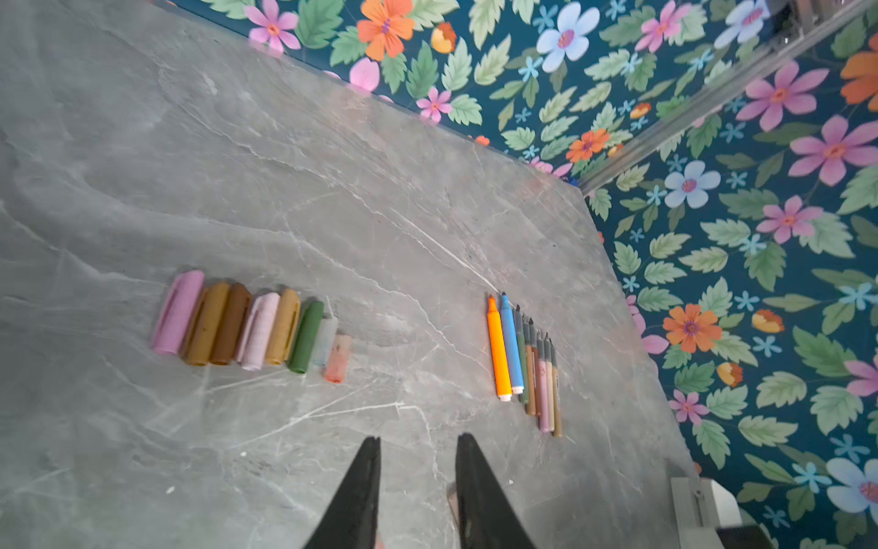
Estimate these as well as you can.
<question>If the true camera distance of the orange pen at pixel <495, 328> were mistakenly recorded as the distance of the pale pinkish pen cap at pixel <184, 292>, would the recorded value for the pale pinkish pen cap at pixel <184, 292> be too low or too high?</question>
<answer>Too high</answer>
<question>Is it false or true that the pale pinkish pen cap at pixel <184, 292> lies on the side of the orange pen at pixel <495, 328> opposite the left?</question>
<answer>False</answer>
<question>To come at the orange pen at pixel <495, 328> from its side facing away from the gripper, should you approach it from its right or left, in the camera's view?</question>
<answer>Right</answer>
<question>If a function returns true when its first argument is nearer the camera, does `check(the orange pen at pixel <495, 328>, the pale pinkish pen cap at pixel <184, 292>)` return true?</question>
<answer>No</answer>
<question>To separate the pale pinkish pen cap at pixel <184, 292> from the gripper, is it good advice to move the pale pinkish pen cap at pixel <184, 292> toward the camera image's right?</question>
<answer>No</answer>
